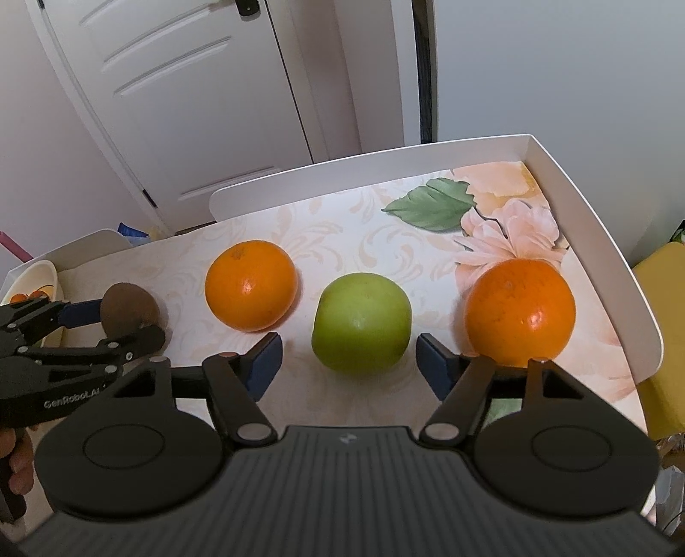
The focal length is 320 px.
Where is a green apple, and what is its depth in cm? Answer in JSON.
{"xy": [362, 321], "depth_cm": 14.3}
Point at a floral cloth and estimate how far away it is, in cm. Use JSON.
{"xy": [492, 226], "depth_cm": 21.7}
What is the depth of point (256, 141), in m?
1.121
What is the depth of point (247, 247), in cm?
18.6
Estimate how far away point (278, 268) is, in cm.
18.0
